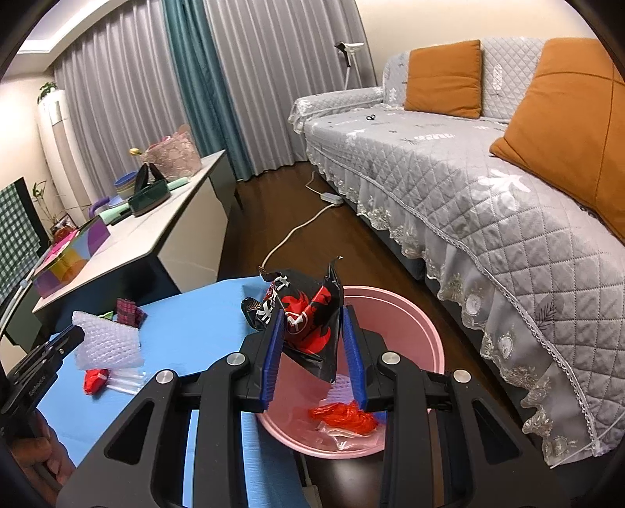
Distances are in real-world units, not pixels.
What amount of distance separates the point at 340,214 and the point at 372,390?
111.4 cm

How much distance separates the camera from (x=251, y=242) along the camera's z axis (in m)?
1.130

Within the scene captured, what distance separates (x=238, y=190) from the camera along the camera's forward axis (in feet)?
6.195

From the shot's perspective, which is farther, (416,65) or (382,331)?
(416,65)

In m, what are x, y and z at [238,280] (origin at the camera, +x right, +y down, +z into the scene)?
(-0.126, 0.041, 0.393)

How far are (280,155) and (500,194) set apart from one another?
2.077 m

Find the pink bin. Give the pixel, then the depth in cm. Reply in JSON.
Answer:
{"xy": [413, 324], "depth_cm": 30.7}

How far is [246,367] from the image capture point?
7.3 cm

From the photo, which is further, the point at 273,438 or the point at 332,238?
the point at 332,238

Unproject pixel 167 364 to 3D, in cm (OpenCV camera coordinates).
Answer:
(-20.4, 15.2, 26.8)

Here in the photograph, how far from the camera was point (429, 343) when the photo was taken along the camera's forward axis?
0.270 metres

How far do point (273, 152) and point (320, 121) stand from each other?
926 mm

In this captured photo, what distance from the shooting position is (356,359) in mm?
78

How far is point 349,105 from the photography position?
1437 millimetres

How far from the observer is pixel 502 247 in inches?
10.29

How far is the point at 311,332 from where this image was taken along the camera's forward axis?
126mm

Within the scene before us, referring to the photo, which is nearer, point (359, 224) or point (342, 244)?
point (342, 244)

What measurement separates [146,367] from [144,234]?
0.283 metres
